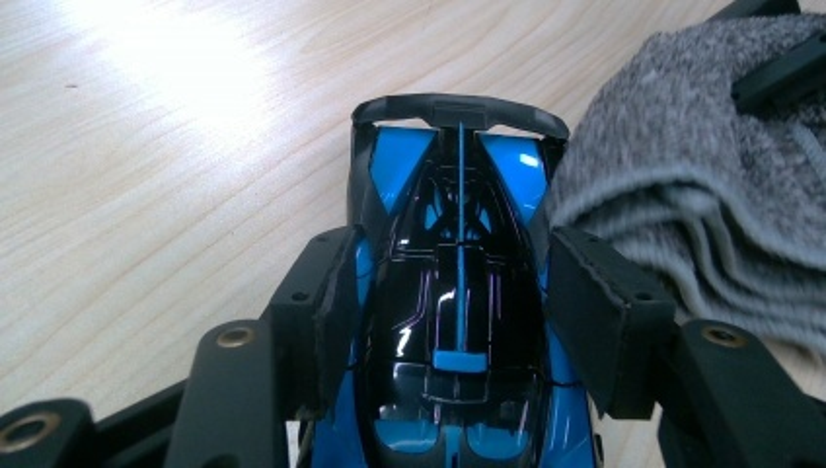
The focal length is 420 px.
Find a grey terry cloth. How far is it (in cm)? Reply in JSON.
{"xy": [690, 180], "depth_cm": 11.6}
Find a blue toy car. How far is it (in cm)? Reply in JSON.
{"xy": [462, 394], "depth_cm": 8.4}
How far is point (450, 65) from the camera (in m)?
0.203
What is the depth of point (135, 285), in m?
0.132
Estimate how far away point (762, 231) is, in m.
0.121
